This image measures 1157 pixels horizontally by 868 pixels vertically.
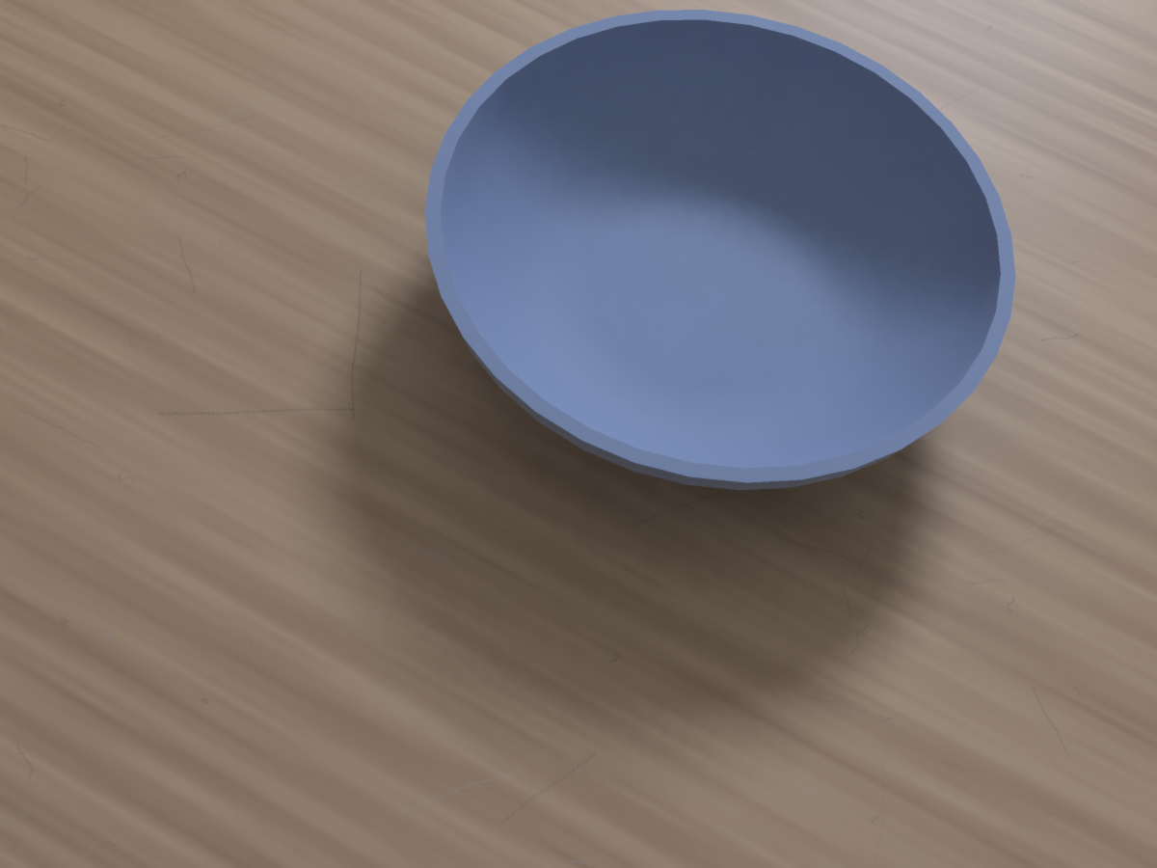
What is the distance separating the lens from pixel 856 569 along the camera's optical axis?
31.9 cm

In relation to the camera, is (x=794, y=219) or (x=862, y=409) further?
(x=794, y=219)

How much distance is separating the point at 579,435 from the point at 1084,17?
196 mm

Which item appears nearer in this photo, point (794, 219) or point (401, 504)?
point (401, 504)

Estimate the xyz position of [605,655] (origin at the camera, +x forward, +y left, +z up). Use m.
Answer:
(0.305, -0.005, -0.041)

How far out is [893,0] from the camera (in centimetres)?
40.3

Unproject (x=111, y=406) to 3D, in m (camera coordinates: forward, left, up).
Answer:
(0.322, 0.092, 0.005)

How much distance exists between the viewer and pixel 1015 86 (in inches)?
15.42

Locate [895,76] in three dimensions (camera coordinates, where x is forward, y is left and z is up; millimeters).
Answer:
(349, -67, 76)

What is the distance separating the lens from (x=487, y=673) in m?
0.301

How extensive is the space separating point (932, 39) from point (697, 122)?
74 mm

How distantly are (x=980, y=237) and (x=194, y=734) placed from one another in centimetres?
18.1

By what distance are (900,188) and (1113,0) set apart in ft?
0.341

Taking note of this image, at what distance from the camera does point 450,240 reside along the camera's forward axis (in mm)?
323

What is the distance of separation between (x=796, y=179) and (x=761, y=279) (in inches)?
1.07

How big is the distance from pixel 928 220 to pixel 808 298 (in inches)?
1.18

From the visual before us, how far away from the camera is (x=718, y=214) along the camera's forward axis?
1.172 ft

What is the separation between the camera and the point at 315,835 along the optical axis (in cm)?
28.2

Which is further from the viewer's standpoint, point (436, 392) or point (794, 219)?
point (794, 219)

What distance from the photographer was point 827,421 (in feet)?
1.075

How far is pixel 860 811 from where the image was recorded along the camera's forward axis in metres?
0.294
